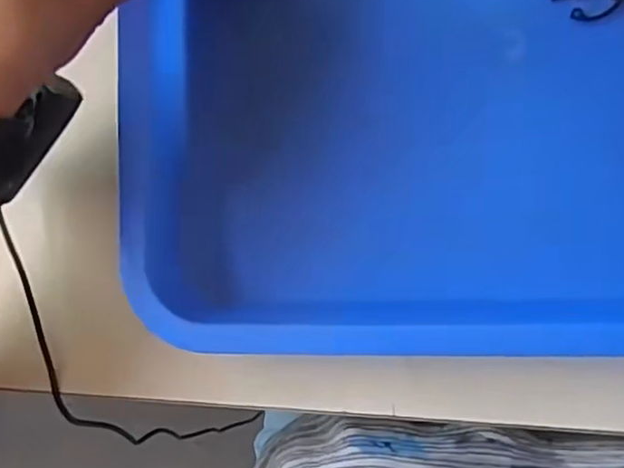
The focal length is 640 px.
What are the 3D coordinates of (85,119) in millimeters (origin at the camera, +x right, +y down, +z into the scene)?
(-129, -65, 358)

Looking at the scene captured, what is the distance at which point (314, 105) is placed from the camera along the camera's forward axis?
35.5cm

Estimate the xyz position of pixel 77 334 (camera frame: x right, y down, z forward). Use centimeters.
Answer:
(-13.5, 5.7, 35.5)

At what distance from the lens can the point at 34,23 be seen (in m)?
0.258

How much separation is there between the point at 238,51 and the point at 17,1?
122mm

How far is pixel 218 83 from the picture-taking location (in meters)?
0.341

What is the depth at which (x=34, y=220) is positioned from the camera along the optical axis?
35.4 centimetres

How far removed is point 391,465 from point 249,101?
0.649 feet

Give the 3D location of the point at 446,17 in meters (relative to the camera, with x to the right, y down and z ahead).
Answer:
(0.068, -0.112, 0.347)

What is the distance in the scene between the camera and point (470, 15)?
0.345m

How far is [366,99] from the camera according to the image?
35.5 cm

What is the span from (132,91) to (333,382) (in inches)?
7.34

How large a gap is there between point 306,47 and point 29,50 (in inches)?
5.82

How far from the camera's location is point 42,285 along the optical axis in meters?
0.347

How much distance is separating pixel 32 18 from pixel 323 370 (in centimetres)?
22.5

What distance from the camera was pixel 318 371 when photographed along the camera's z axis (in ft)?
1.169

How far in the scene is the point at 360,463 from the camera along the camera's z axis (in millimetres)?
294
